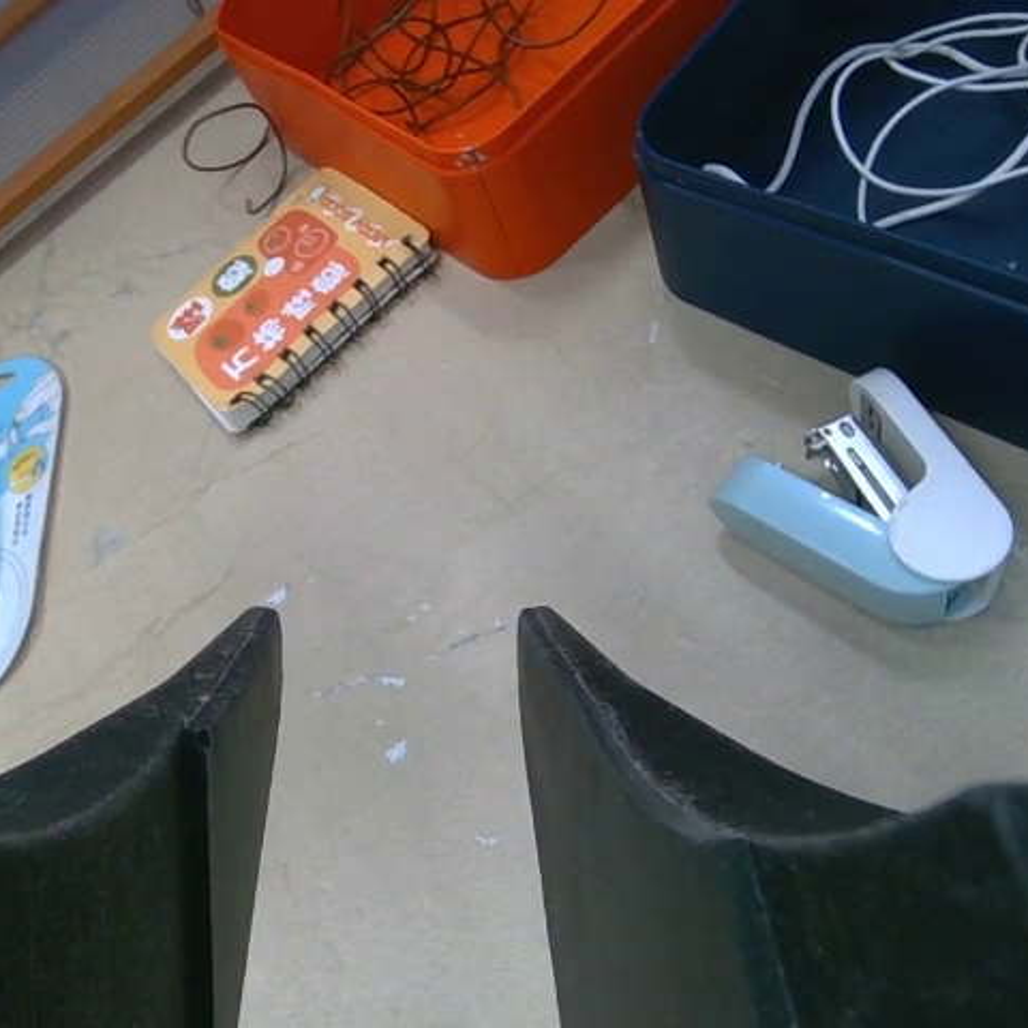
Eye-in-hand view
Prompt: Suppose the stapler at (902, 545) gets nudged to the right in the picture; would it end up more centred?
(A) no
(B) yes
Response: A

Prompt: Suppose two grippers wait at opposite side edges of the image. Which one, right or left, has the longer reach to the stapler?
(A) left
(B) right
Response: A

